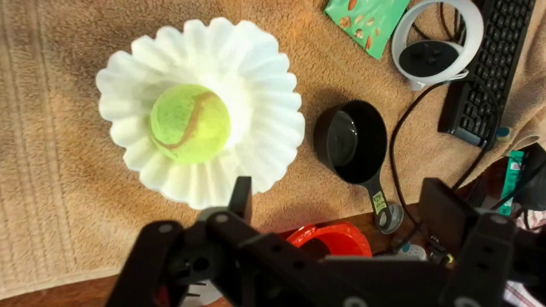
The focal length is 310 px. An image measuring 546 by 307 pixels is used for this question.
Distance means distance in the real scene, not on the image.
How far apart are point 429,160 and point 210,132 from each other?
34.3cm

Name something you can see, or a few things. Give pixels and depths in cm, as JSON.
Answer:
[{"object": "white fluted bowl", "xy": [273, 140], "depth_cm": 29.4}, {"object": "tennis ball", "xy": [190, 124], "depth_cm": 23.5}]

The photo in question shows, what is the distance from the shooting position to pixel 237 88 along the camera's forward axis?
0.29 m

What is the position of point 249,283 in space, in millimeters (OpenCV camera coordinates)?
(-8, 40, 97)

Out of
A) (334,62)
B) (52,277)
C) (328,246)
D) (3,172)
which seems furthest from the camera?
(328,246)

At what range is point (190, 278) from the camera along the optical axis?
113 millimetres

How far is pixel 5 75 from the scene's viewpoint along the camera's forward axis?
226 millimetres

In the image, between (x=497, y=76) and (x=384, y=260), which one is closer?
(x=384, y=260)

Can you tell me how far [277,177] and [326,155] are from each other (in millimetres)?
67

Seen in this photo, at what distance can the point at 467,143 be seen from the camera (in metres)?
0.48

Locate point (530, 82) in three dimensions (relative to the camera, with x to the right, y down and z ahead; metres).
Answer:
(0.419, -0.119, 0.515)

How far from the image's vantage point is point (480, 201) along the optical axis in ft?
1.67

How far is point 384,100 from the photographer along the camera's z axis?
0.39 meters

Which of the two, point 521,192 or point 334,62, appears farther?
point 521,192

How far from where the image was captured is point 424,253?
43.1 cm

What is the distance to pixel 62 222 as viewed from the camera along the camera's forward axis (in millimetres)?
256

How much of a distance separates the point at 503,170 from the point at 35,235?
2.109 ft

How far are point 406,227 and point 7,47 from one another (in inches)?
18.87
